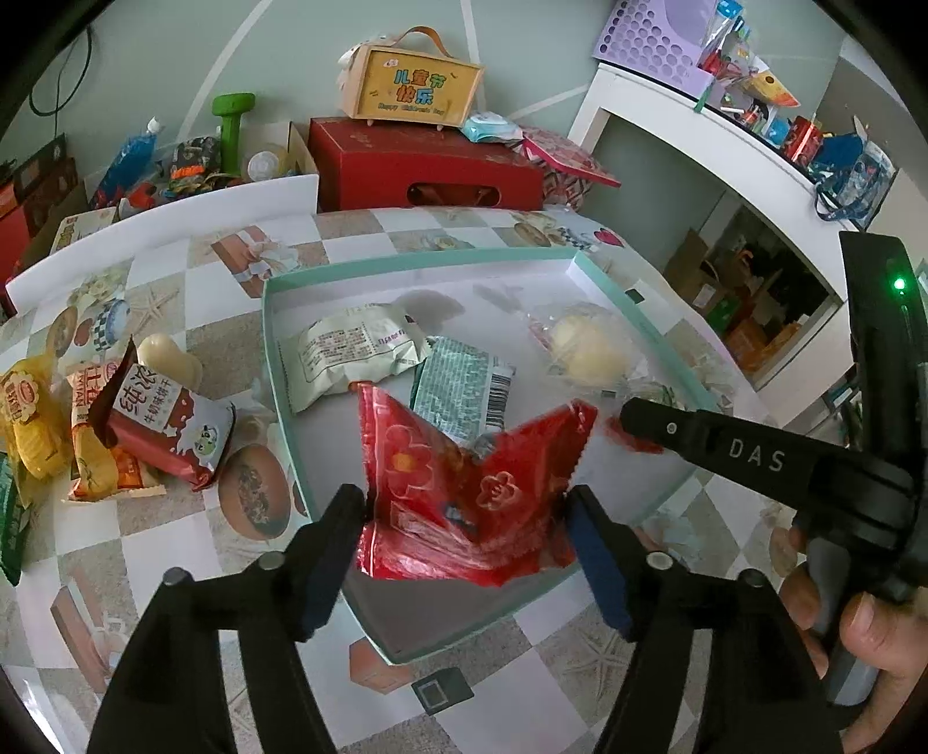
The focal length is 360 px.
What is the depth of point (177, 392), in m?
0.135
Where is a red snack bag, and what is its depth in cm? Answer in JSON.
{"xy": [452, 514], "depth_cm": 9.1}
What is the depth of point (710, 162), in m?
0.394
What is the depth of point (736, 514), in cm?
22.0
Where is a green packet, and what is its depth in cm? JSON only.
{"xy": [462, 385], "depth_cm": 18.6}
